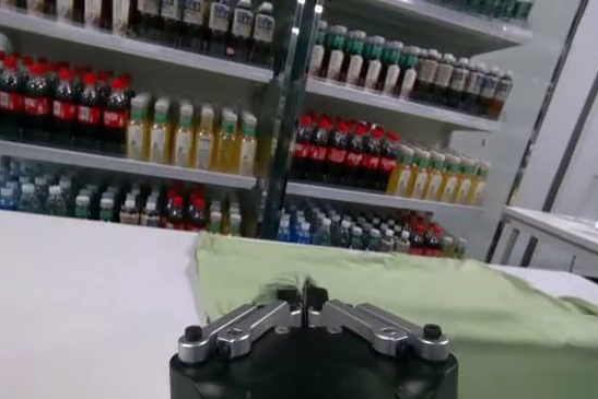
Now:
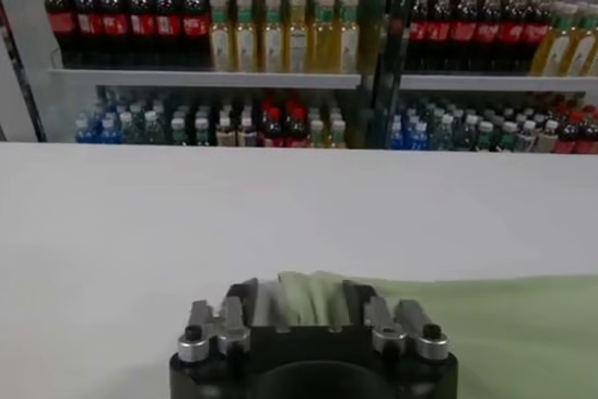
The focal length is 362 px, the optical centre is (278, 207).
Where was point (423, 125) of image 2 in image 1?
[307, 224]
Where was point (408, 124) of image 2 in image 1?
[296, 222]
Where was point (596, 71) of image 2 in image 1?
[431, 197]
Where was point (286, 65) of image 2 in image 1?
[193, 162]
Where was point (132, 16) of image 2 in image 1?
[55, 102]
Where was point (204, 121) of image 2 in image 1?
[110, 201]
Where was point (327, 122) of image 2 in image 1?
[226, 214]
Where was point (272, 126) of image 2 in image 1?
[175, 212]
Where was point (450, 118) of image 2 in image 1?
[329, 221]
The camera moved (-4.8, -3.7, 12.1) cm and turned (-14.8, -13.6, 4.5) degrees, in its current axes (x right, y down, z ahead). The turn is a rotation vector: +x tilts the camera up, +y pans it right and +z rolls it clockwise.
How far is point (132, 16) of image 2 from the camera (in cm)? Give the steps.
In image 1: (55, 102)
Lens distortion: small
Corrected for the turn = (55, 102) rotated by (14.8, 13.6, -4.5) degrees = (134, 25)
Disparity in y = 25 - 16 = 9 px, too small to triangulate
Depth ≈ 97.1 cm
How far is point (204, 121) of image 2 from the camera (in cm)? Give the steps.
In image 1: (110, 201)
Lens distortion: small
Corrected for the turn = (110, 201) rotated by (14.8, 13.6, -4.5) degrees = (199, 118)
Disparity in x = 199 - 204 = -5 px, too small to triangulate
Depth ≈ 112.5 cm
